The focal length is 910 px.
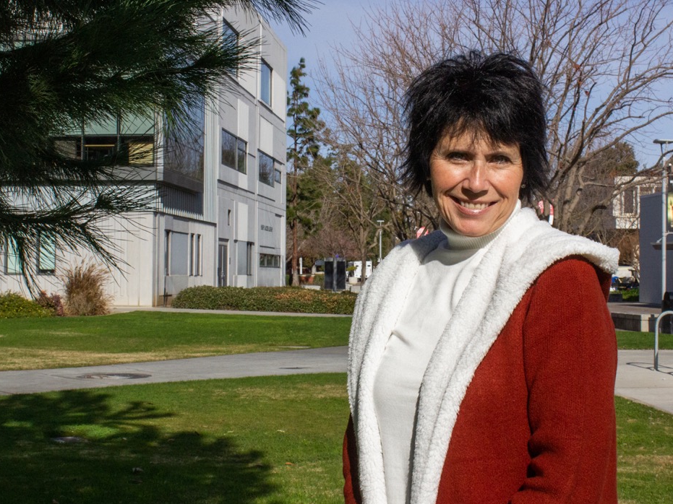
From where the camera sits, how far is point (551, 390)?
1877 millimetres

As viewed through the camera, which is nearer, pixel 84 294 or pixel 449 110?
pixel 449 110

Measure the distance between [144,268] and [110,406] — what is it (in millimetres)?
22444

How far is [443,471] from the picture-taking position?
2.03 m

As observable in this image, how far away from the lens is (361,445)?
89.1 inches

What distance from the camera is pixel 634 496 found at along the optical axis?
6178mm

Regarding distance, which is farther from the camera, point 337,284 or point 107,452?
point 337,284

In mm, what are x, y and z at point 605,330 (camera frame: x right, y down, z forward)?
(569, 166, 1913)

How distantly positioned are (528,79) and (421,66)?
46.8 feet

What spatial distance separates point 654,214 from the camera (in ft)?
142

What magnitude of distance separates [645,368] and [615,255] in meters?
12.8

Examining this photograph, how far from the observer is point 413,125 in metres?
2.48

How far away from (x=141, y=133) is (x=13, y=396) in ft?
24.3

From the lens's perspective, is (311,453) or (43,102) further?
(311,453)

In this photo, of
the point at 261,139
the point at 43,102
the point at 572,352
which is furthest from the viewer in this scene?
the point at 261,139

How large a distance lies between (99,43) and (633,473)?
537cm

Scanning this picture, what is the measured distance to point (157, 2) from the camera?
3.32 m

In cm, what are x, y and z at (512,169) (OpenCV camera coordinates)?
(45, -21, 230)

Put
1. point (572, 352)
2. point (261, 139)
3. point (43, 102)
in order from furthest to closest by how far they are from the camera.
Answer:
point (261, 139), point (43, 102), point (572, 352)

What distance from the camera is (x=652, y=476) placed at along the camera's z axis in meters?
6.74

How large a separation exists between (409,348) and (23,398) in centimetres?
900

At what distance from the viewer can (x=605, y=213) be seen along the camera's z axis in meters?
46.9

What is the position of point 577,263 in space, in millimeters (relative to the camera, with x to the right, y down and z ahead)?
(525, 24, 1973)
